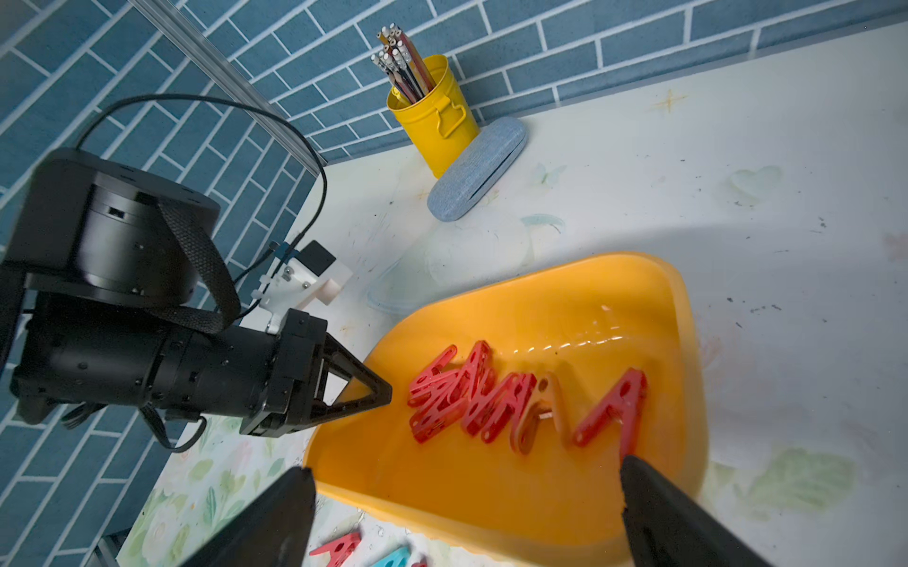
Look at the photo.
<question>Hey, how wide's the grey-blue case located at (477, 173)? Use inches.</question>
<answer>roughly 2.4 in</answer>
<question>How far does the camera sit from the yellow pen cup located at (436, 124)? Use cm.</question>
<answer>roughly 40.3 cm</answer>
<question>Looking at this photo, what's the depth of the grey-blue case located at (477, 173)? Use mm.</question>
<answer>roughly 407 mm</answer>
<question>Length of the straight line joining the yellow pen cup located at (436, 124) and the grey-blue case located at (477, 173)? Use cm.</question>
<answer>roughly 7.7 cm</answer>
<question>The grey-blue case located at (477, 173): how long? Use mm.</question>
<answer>roughly 160 mm</answer>
